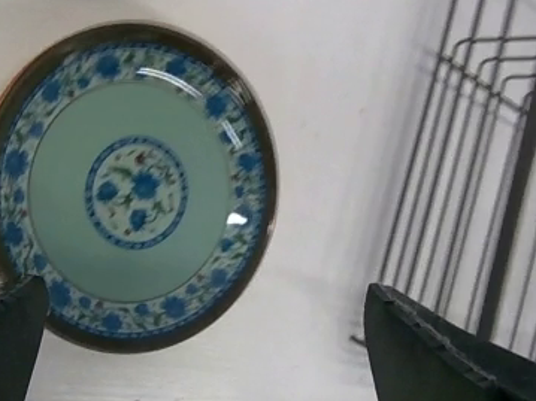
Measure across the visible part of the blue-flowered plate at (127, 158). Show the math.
Real span ≈ 14.9 cm
Edges: (127, 24), (127, 351)
Span in pixels = 351 − 24 = 327 px
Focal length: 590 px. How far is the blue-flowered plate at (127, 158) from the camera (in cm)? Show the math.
Depth = focal length × real span / span in pixels = 590 × 14.9 / 327 = 26.9 cm
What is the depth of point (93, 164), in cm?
26.5
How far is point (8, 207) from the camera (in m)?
0.24
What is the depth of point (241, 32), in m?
0.32
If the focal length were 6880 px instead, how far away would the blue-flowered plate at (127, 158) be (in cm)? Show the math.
Depth = focal length × real span / span in pixels = 6880 × 14.9 / 327 = 313.5 cm
